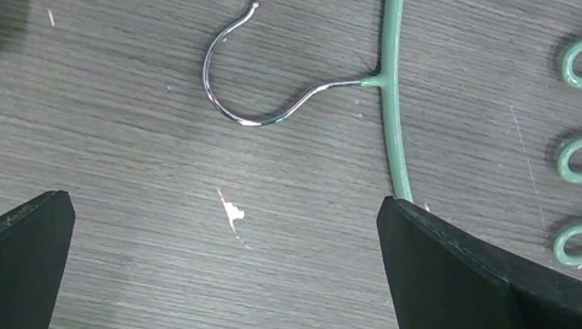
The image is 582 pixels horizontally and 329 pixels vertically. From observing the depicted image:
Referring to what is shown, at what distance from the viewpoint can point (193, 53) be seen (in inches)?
9.11

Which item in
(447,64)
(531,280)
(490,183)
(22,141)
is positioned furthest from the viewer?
(490,183)

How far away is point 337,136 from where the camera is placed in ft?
0.838

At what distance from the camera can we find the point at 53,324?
262mm

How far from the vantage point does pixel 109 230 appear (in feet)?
0.824

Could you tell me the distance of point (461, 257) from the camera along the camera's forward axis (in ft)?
0.330

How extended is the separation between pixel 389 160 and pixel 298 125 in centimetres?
4.7

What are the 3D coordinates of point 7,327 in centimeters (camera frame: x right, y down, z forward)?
(-5.8, 3.4, 10.4)

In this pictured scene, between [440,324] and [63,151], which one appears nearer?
[440,324]

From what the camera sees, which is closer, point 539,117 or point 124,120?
point 124,120

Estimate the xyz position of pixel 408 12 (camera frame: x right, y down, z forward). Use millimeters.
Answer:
(52, -68, 242)

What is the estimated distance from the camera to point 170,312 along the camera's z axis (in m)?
0.271

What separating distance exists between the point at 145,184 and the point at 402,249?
0.150m

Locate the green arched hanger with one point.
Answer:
[394,32]

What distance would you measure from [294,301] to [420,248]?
0.562 ft

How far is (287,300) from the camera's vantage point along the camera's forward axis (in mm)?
280

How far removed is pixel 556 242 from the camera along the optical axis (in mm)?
293

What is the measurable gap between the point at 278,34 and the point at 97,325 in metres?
0.172
